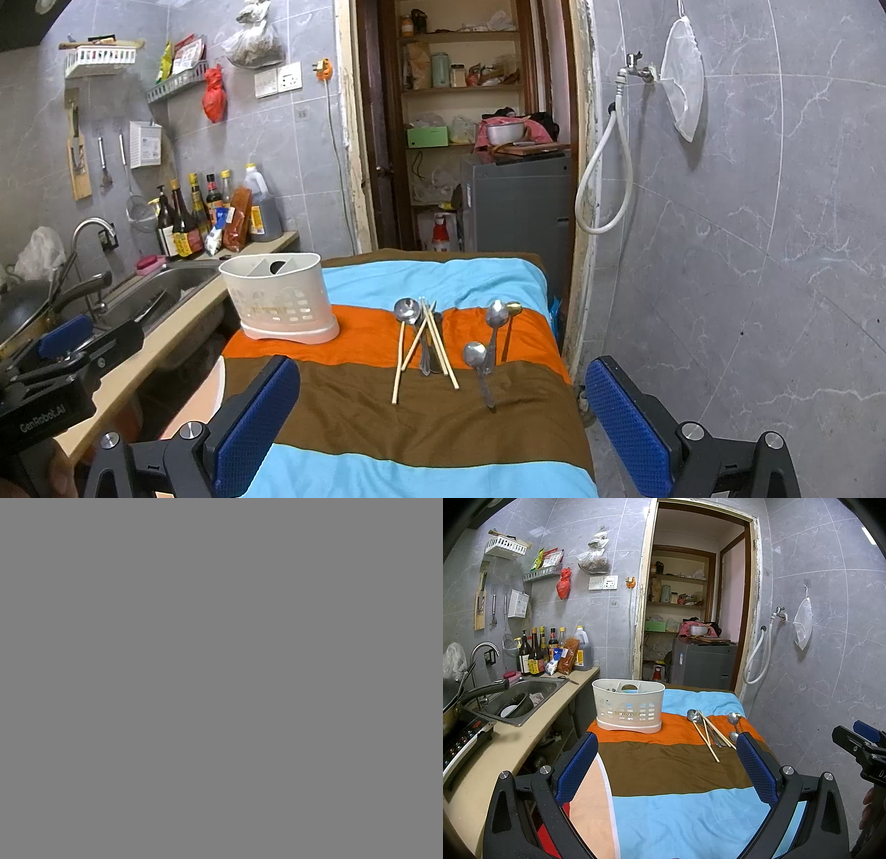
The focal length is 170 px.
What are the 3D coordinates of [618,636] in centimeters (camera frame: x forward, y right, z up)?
(92.8, -26.9, 28.1)

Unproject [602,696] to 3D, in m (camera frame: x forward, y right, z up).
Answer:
(0.407, -0.158, -0.029)

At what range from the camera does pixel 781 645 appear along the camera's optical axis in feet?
2.720

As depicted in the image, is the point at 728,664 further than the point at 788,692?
Yes

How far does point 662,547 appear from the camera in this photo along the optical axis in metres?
1.679

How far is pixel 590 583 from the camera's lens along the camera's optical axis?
783mm

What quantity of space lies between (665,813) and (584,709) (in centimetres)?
101.2

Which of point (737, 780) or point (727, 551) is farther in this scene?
point (727, 551)

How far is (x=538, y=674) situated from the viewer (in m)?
0.753

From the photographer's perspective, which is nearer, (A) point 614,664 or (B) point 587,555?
(B) point 587,555

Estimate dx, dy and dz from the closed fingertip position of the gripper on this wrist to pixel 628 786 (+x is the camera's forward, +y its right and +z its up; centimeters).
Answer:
(15.3, -7.2, -16.1)

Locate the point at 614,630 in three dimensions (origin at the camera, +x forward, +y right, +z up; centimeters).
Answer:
(91.3, -29.1, 31.5)

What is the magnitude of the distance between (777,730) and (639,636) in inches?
39.35

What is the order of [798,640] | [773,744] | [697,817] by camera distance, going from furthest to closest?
[773,744] > [798,640] > [697,817]

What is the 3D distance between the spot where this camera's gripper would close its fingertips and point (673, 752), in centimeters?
28.5

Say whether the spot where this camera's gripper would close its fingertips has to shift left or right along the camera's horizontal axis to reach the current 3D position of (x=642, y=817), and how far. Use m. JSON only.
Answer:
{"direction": "left", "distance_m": 0.039}

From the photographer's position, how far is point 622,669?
1.003 m

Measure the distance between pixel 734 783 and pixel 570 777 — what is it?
13.11 inches

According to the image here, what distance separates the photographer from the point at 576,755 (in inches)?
3.16

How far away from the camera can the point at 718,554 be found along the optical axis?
5.605 ft

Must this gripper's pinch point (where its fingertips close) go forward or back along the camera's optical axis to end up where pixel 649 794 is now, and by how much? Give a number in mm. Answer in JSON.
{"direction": "forward", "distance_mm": 139}

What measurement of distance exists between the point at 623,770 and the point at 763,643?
1.084 meters

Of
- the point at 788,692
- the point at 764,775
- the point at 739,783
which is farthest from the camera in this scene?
the point at 788,692

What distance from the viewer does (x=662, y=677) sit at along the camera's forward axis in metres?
2.040

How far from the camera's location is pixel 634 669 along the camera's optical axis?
101.5 cm

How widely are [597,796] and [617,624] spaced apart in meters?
0.867

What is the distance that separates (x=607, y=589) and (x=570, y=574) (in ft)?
0.872
